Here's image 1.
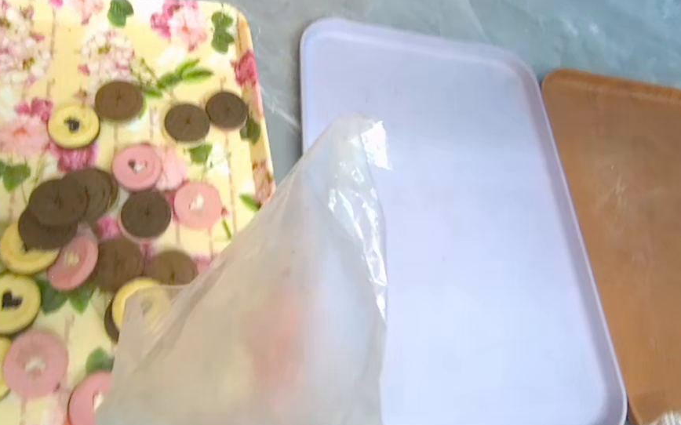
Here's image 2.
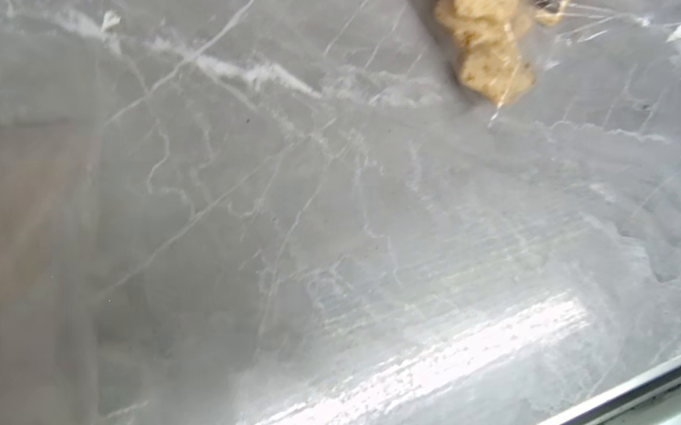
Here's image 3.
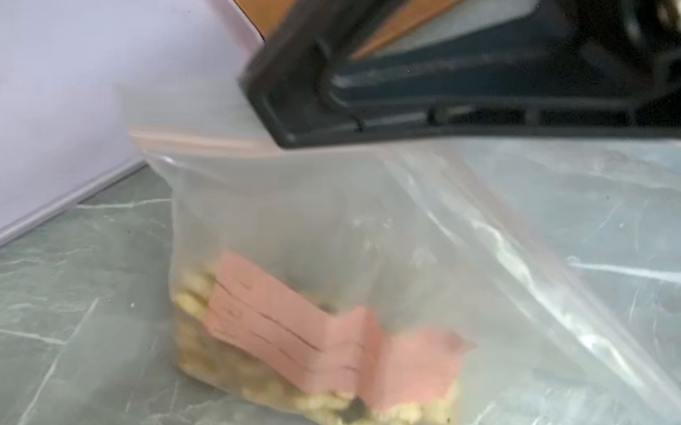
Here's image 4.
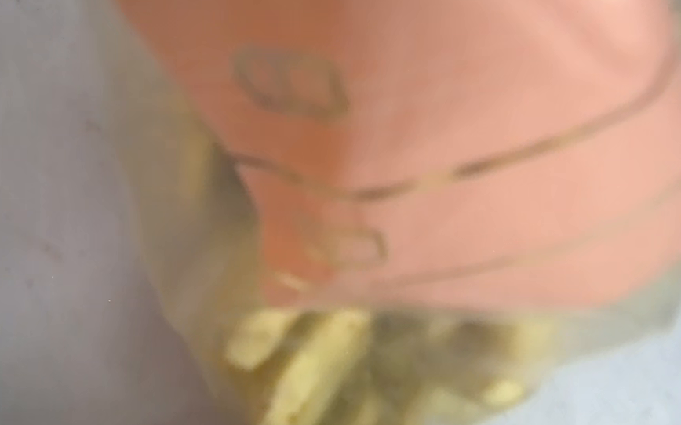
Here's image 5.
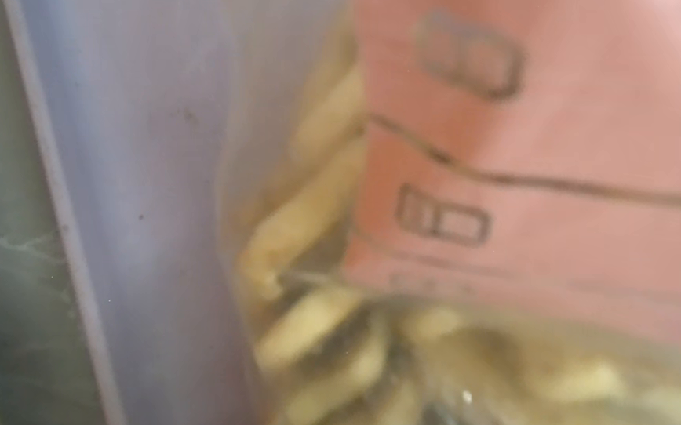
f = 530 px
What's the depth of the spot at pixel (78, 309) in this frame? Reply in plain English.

Approximately 4.0 inches.

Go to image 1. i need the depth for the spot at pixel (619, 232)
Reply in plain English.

17.6 inches, roughly.

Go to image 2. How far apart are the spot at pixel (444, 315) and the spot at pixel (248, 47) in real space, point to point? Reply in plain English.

My estimate is 4.9 inches.

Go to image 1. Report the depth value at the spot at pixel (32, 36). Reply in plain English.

Roughly 13.9 inches.

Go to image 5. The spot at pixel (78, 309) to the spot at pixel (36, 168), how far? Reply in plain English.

approx 1.1 inches

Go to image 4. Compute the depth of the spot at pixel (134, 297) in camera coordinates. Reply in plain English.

About 4.3 inches from the camera.

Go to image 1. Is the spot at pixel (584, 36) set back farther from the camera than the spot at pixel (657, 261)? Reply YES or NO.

YES

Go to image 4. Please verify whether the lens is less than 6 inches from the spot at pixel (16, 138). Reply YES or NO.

YES

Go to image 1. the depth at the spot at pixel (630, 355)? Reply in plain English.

I'd estimate 15.8 inches.

